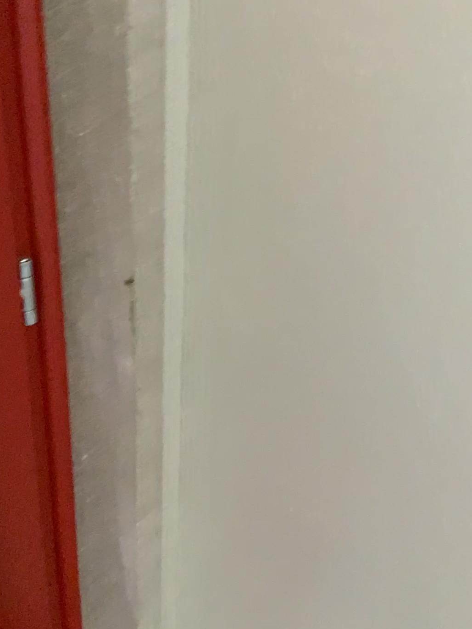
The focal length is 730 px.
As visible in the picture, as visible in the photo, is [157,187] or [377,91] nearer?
[377,91]

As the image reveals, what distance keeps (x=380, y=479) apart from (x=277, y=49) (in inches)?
23.4

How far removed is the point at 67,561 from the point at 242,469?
33cm

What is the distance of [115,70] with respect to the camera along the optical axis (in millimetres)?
788

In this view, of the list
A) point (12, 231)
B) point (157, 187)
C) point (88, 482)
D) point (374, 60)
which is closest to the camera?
point (374, 60)

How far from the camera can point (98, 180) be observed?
0.86 meters

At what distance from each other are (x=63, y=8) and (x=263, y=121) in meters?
0.27

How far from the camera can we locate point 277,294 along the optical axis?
100 centimetres

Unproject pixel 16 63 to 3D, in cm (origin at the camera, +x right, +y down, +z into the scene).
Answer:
(-23, -26, 77)

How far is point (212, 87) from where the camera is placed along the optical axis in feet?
3.00

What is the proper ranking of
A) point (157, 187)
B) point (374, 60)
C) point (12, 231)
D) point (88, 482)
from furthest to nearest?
1. point (88, 482)
2. point (157, 187)
3. point (12, 231)
4. point (374, 60)

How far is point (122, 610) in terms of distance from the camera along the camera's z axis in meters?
1.24

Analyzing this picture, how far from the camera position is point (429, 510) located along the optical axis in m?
1.02

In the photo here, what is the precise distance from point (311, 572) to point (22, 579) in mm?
444

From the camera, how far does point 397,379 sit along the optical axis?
37.5 inches

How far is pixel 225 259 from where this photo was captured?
1019mm

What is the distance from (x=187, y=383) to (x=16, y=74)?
0.55m

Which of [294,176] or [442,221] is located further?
[294,176]

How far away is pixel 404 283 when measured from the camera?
0.89m

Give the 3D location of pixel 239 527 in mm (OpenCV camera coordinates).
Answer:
(6, 354, 1240)

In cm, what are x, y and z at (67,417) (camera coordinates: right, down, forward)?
(-24, 15, 106)

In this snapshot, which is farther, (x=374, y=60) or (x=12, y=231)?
(x=12, y=231)

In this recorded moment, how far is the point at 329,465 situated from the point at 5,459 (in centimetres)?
45
